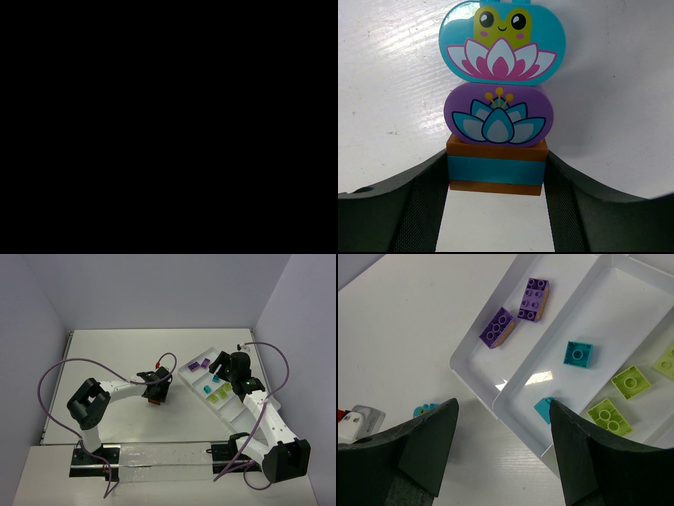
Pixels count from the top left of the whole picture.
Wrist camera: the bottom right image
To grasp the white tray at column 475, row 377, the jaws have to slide left.
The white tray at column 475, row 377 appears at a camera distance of 36 cm.
